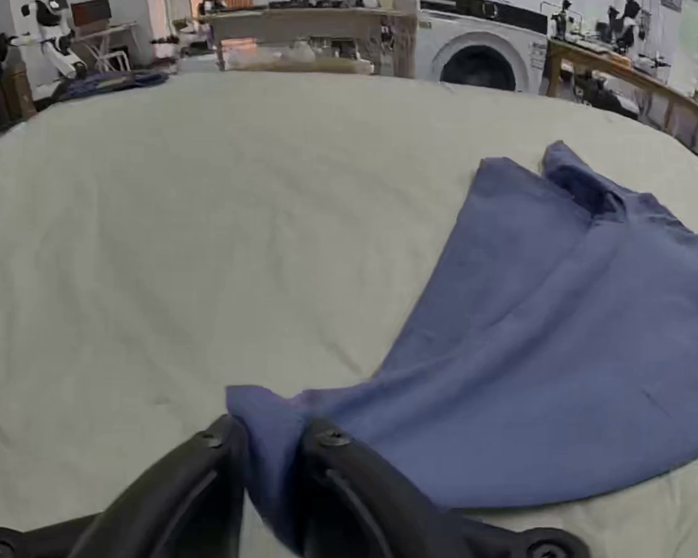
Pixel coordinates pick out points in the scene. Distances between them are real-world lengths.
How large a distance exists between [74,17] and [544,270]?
553.9 centimetres

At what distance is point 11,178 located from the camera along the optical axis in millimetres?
327

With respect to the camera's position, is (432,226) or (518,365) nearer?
(518,365)

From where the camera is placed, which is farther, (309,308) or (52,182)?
(52,182)

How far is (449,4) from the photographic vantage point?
1.092m

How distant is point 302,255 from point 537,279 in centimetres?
19.3

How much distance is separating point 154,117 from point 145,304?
0.443m

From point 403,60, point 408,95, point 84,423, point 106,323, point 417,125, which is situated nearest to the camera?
point 84,423

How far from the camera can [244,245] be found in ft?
0.905

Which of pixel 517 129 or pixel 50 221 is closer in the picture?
pixel 50 221

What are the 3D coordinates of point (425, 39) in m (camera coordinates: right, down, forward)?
(0.351, -0.923, 1.193)

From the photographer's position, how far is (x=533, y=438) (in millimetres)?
148

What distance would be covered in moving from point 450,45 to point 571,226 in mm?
1247

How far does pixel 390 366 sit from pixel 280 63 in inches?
73.28

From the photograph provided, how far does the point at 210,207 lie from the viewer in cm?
31.0

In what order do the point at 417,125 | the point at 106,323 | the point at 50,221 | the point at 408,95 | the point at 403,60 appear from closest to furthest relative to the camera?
the point at 106,323 → the point at 50,221 → the point at 417,125 → the point at 408,95 → the point at 403,60

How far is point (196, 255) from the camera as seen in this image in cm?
26.1

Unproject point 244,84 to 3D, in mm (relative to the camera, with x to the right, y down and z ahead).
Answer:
(-216, -437, 693)

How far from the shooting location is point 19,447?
12.5cm

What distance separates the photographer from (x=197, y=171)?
36.0 centimetres

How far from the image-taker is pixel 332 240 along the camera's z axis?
0.973 feet

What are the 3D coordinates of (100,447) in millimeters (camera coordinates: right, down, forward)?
(-127, 95, 145)

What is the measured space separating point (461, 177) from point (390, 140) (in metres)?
0.124
